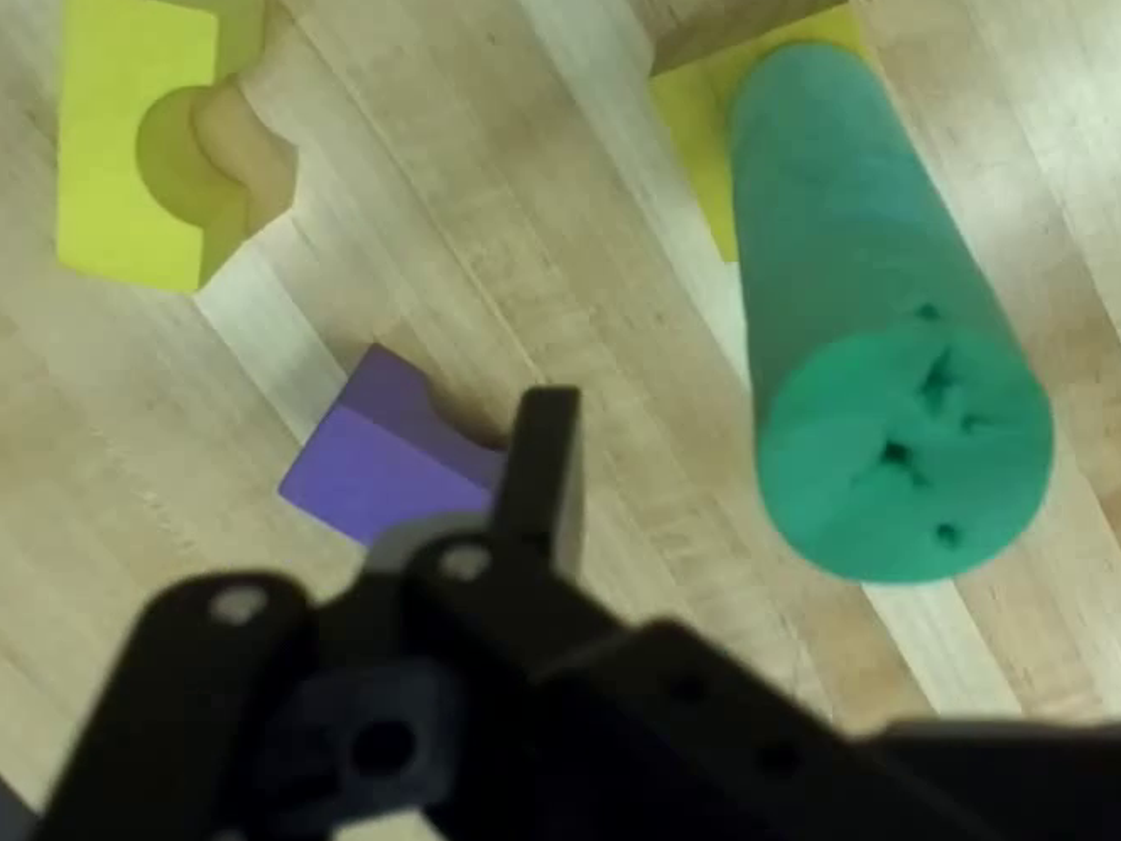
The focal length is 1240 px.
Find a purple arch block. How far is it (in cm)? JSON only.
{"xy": [385, 468], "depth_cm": 34.3}
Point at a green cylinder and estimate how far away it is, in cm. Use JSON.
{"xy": [904, 401], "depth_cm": 15.1}
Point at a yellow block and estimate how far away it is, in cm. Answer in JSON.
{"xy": [161, 21], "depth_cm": 29.8}
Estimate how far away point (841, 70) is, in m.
0.27
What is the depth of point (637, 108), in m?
0.34
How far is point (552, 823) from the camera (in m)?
0.10
